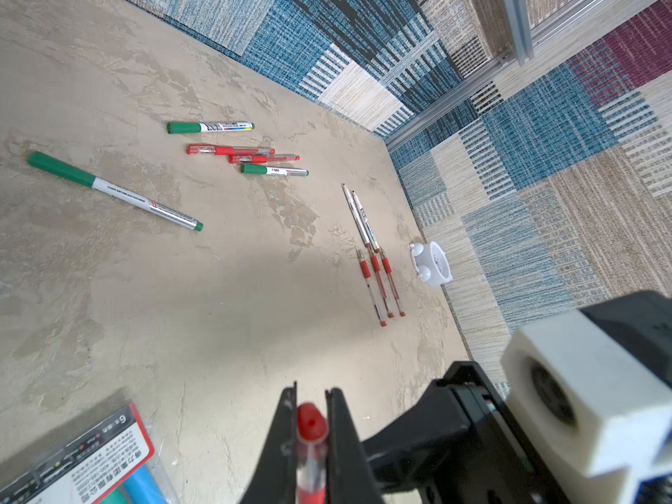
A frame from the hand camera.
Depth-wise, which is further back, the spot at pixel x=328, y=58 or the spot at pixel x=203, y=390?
spot at pixel x=328, y=58
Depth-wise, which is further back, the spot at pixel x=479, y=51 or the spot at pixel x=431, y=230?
spot at pixel x=431, y=230
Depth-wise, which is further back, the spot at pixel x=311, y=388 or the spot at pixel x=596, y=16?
spot at pixel x=596, y=16
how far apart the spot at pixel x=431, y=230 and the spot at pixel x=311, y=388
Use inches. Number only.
25.9
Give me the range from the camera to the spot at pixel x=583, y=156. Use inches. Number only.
26.5
